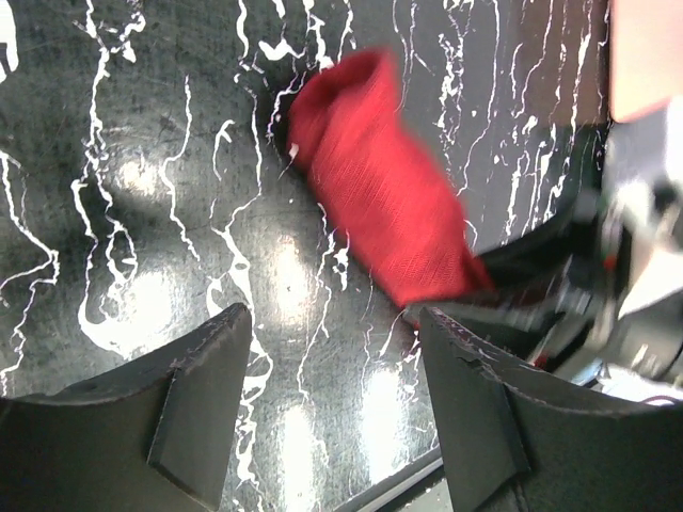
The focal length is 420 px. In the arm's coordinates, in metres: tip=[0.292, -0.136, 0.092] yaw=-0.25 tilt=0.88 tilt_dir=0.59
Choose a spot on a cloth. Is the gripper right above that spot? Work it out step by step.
Cloth: at (385, 194)
Going straight down, the gripper lands at: (236, 263)
Offset right in the image ≈ 0.062 m
Offset up in the image ≈ 0.035 m
Image right, in the arm's axes = (cos(yaw), sin(yaw)) = (cos(-0.25), sin(-0.25)) = (0.969, -0.247)
Image up, in the arm's axes = (-sin(yaw), cos(yaw)) = (0.247, 0.969)
Move = offset right × image right + offset up × image up = 0.062 × (0.969, -0.247) + 0.035 × (0.247, 0.969) = (0.069, 0.019) m
Goal = tip + move = (0.292, -0.136) + (0.069, 0.019) = (0.361, -0.117) m
Distance to move = √(0.069² + 0.019²) = 0.072 m
Lined up (within 0.02 m)? 0.072 ≥ 0.02, so no
